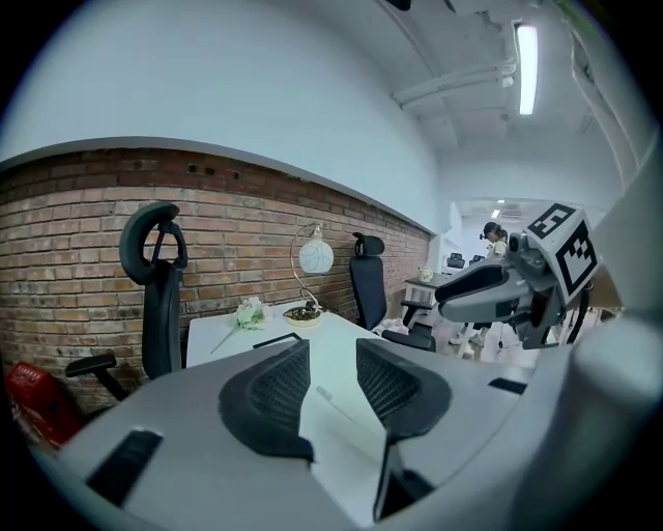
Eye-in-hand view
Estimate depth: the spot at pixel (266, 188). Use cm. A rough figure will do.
Its depth is about 67 centimeters.
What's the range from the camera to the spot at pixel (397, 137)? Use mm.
Maybe 1192 millimeters.
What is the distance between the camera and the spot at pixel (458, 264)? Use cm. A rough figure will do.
It's 344 centimeters away.
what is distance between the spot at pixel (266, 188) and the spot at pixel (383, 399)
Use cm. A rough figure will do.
They're about 83 centimeters apart.
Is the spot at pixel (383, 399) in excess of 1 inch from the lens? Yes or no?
yes
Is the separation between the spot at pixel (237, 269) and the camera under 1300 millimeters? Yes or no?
yes
